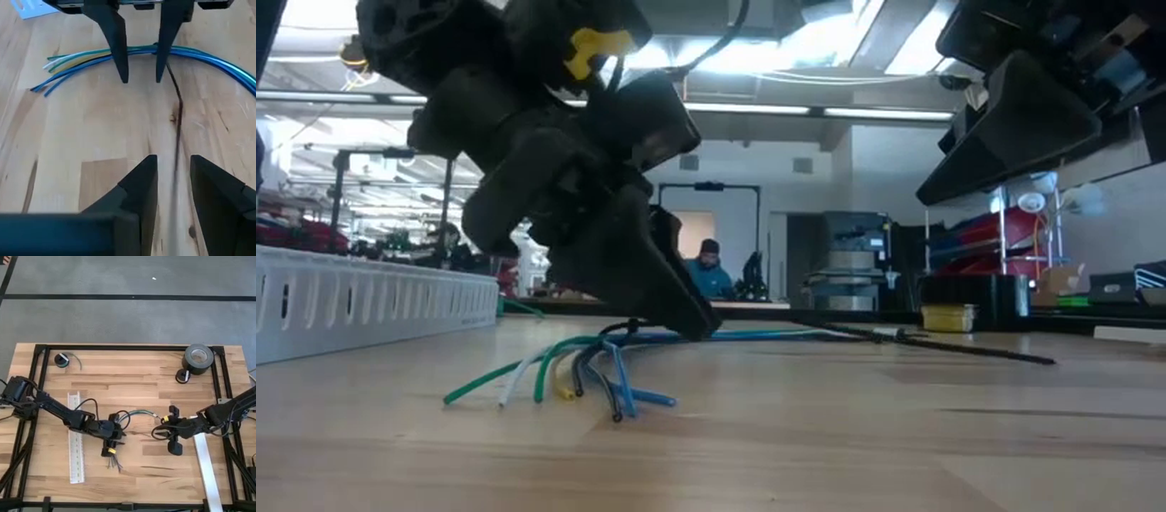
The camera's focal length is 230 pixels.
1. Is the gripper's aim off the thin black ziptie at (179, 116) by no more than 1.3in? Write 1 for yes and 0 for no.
1
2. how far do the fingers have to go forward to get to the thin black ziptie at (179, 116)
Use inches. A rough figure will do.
5in in the pointing direction.
